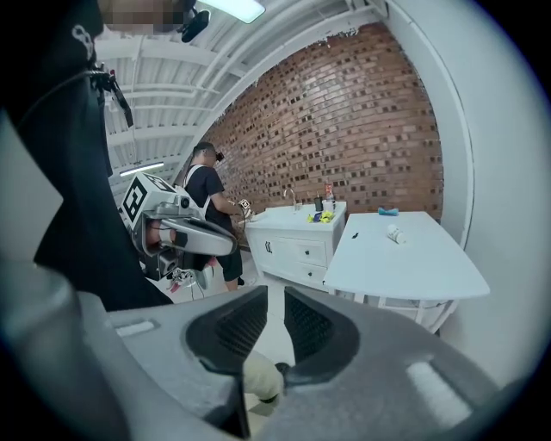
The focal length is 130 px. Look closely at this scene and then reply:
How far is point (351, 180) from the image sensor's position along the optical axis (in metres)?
1.022

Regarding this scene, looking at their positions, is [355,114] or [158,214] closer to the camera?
[158,214]

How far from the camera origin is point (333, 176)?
1107 mm

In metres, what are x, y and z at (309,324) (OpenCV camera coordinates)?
(0.022, 0.070, 0.073)

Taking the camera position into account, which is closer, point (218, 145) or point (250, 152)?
point (250, 152)

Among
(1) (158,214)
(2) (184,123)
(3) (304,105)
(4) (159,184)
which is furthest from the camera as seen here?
(2) (184,123)

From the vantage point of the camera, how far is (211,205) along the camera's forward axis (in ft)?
3.338

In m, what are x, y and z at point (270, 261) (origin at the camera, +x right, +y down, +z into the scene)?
(-0.071, 0.430, 1.353)

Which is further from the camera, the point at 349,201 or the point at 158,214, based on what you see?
the point at 349,201

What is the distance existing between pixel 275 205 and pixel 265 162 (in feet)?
1.823

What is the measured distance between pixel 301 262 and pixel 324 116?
130.8 centimetres

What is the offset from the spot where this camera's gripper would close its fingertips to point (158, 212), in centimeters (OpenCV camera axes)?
(-17.8, -6.7, 5.5)

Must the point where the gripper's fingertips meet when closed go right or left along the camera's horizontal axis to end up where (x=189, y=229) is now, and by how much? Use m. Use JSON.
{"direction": "left", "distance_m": 0.114}

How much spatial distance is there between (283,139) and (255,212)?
3.612 feet

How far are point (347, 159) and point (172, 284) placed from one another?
9.881 ft

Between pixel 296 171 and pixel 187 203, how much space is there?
126.9 cm

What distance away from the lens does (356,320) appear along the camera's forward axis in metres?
0.051

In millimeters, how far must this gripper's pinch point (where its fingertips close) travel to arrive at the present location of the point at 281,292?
1410

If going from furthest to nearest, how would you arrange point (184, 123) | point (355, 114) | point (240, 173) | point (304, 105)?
1. point (184, 123)
2. point (240, 173)
3. point (304, 105)
4. point (355, 114)

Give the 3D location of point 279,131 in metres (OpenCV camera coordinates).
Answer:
(0.022, -0.977, 1.248)

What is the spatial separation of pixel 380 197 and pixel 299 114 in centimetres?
107.6

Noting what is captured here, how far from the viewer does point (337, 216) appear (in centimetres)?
88.9

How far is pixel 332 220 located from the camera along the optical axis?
850mm

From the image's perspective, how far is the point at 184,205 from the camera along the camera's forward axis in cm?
20.4

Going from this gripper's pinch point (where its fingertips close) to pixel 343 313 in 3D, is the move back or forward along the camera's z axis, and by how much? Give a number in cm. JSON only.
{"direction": "back", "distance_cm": 4.8}

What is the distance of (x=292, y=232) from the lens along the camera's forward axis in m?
1.021

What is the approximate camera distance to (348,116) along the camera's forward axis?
2.708ft
